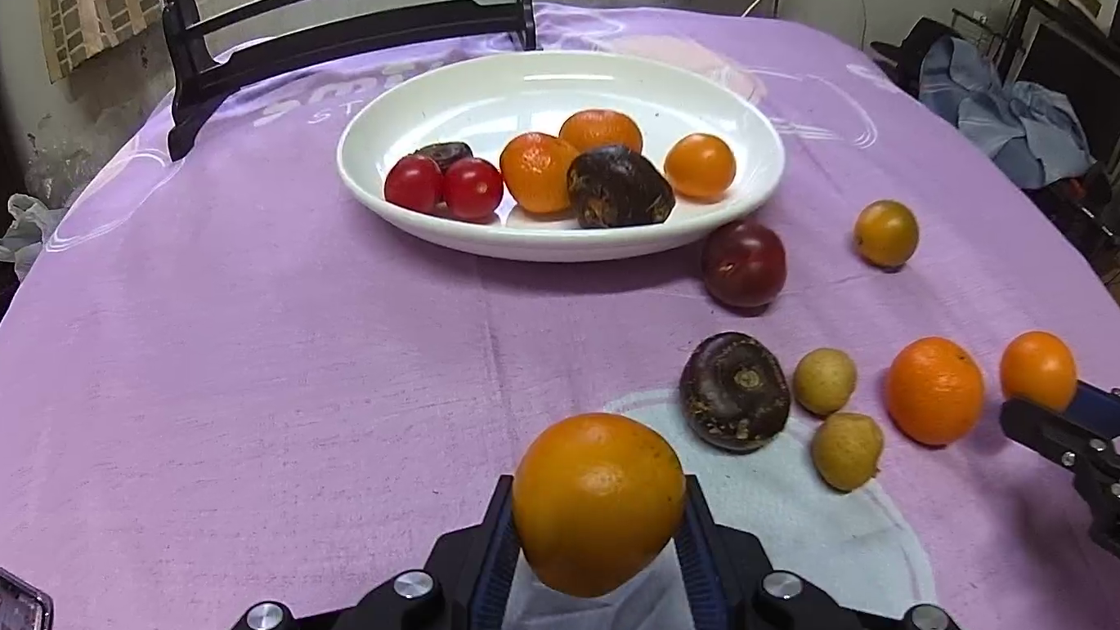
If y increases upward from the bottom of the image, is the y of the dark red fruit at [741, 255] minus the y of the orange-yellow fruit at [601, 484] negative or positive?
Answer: Positive.
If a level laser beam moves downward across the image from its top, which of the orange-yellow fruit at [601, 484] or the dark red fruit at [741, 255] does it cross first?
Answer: The dark red fruit.
